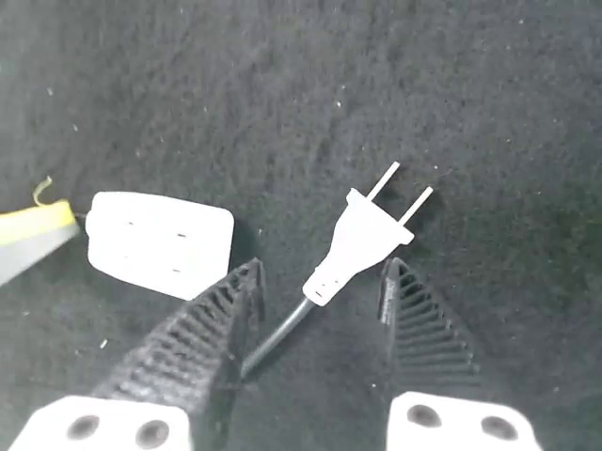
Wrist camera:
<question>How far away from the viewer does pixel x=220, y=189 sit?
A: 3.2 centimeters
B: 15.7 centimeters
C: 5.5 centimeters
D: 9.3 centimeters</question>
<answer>B: 15.7 centimeters</answer>
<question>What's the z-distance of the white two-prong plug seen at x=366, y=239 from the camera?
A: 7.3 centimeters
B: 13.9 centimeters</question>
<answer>B: 13.9 centimeters</answer>
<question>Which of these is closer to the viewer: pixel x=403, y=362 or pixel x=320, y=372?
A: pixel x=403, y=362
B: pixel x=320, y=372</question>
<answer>A: pixel x=403, y=362</answer>
